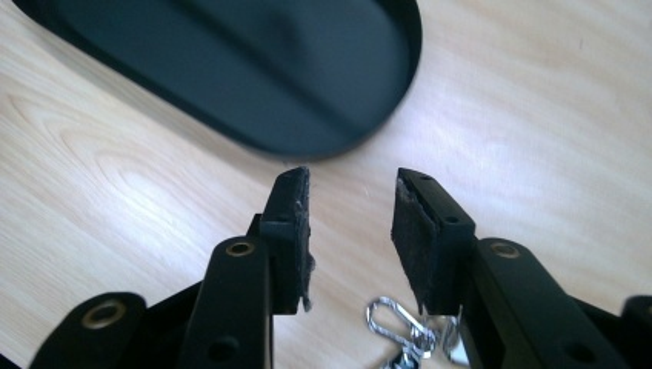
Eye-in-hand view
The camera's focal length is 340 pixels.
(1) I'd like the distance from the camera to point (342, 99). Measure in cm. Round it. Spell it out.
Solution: Twenty-three centimetres.
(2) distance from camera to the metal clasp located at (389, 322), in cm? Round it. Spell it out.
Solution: Twenty-two centimetres.
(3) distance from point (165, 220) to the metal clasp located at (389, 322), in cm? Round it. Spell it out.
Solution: Sixteen centimetres.
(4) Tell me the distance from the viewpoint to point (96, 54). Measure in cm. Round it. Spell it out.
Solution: Twenty-three centimetres.
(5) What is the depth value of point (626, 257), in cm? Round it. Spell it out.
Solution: Twenty-two centimetres.
